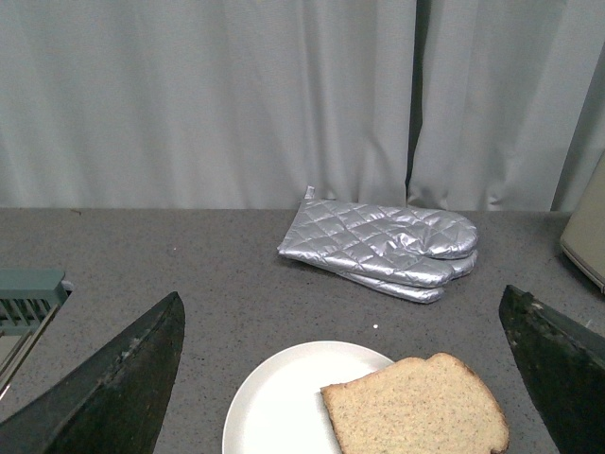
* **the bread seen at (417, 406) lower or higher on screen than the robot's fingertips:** Lower.
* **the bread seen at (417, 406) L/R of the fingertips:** Right.
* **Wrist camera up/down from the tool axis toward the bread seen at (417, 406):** Down.
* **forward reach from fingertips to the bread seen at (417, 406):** 12.5 cm.
